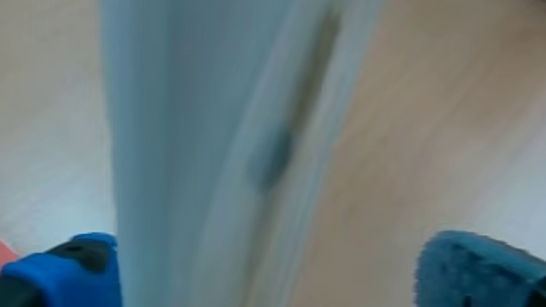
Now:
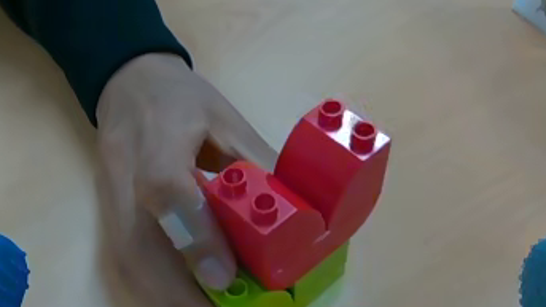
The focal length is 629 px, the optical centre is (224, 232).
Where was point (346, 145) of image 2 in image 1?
moved
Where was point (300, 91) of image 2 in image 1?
[64, 14]
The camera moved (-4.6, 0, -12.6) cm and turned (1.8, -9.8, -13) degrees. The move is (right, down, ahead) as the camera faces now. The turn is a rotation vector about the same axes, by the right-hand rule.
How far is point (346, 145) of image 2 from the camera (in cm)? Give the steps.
Match in image 1: it moved, so can't triangulate
Depth ≈ 20.6 cm
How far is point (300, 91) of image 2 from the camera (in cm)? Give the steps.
Match in image 1: (64, 14)
Lens distortion: small
Without the rotation = (64, 14) rotated by (-1.8, 9.8, 13) degrees = (224, 23)
Shift in x = 224 - 300 = -76 px
Pixels from centre = 224 - 224 = 0 px
Depth = (focal length * move right - pixels from centre * move ahead) / shift = (629 * (-4.6) - 0 * (-12.6)) / (-76) = (-2893.4 - 0) / (-76) = -2893.4 / (-76) = 38.1 cm
